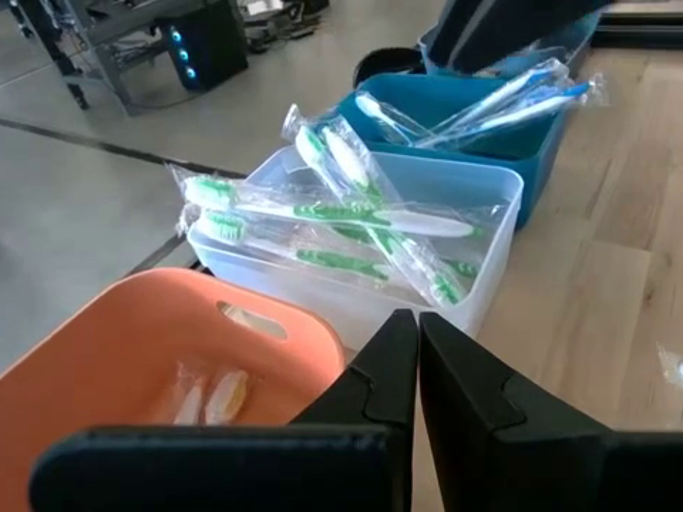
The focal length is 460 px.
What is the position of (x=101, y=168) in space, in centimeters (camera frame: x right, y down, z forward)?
(-141.1, -51.6, 281.3)

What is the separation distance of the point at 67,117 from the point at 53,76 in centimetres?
121.9

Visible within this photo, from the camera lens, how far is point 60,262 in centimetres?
214.3

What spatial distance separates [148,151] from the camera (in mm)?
2872

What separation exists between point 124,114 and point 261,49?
4.325 ft

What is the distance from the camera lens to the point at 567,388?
238 millimetres

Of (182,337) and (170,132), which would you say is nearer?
(182,337)

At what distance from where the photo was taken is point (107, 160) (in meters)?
2.884

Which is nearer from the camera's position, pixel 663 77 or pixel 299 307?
pixel 299 307

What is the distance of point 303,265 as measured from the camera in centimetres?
29.9

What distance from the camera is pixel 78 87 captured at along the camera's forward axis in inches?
147.44

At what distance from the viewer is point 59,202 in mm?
2582

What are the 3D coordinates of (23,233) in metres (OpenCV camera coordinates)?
(-1.586, -0.109, 2.398)

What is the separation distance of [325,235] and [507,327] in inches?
5.11

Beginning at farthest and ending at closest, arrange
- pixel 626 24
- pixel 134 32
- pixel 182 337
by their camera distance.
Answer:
pixel 134 32
pixel 626 24
pixel 182 337

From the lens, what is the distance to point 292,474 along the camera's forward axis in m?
0.035

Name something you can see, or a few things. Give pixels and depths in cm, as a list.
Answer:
- blue bin [463, 120]: 37.1 cm

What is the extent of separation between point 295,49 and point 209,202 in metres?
4.033
